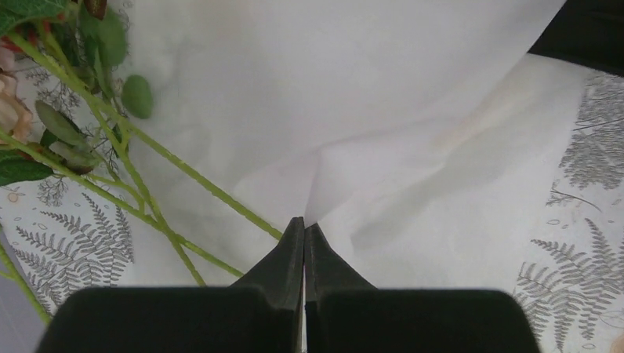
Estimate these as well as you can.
- Depth estimate for the point at (534,226), please. Use meters.
- about 0.247 m
- More than 0.45 m between the camera and the point at (495,275)? (Y/N)
- N
- Give me the depth of the point at (510,145). Use meters.
- about 0.238 m
- please estimate depth for the point at (16,323)
Use meters.
- about 0.302 m
- how far between the point at (93,258) and the point at (495,275)
Use meters.
- about 0.329 m
- The point at (5,271) — depth in meters?
- about 0.294 m
